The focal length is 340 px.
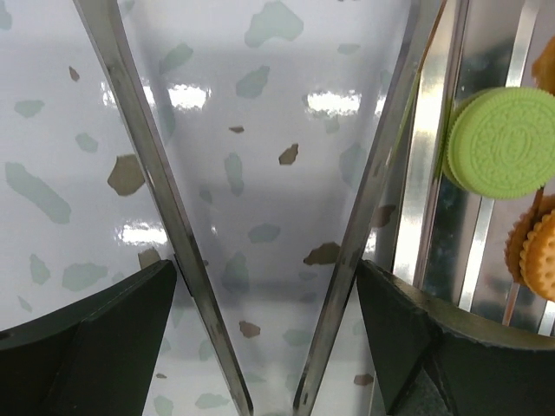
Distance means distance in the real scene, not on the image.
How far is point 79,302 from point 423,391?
9.5cm

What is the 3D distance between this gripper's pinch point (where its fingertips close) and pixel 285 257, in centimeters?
1.0

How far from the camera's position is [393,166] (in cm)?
13.9

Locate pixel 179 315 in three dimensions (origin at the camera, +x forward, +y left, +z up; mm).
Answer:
(158, 48, -49)

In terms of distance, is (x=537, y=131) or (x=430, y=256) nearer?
(x=537, y=131)

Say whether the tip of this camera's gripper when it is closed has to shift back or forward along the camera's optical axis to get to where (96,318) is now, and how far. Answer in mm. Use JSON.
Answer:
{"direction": "back", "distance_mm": 64}

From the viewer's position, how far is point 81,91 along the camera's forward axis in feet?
0.424

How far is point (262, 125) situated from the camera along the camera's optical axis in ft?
0.443

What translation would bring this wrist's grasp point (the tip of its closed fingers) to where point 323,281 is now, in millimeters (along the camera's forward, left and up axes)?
(7, -27, -8)

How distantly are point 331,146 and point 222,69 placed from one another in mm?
52

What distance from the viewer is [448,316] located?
0.086 m

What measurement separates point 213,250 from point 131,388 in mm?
61

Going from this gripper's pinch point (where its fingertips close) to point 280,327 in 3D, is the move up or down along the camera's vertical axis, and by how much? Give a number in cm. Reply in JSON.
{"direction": "down", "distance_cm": 3.1}

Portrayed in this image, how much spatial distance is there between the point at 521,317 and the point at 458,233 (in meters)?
0.059

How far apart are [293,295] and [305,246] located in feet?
0.081

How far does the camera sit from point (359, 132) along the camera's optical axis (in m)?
0.137

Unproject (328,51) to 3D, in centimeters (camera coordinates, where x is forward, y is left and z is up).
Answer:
(12.8, -1.7, 6.1)

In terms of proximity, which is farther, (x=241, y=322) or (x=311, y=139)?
(x=241, y=322)

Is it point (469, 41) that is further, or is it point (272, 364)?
point (272, 364)

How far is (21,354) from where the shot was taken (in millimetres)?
60

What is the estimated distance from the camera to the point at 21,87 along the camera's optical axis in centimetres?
12.8

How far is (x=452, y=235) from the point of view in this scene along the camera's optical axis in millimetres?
151

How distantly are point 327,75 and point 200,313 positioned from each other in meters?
0.115

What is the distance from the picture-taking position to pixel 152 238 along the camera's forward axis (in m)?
0.147

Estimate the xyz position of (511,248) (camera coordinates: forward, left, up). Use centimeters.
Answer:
(15.4, -10.5, -1.7)
